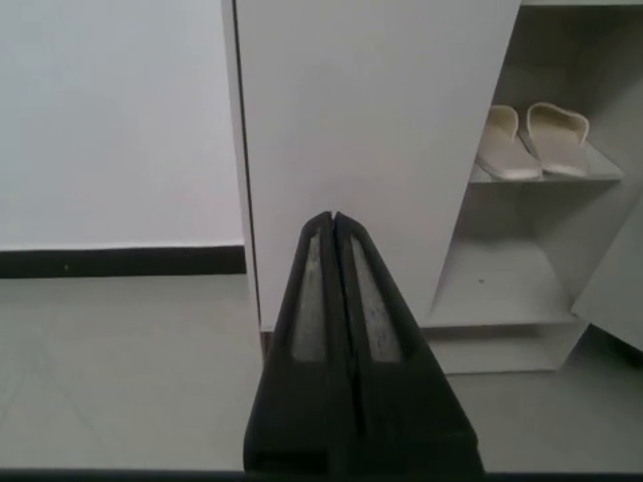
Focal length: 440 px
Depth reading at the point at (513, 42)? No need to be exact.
The point at (513, 42) sits about 59 cm away.
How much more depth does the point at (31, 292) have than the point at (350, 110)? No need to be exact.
37 cm farther.
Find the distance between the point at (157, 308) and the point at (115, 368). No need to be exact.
12 cm
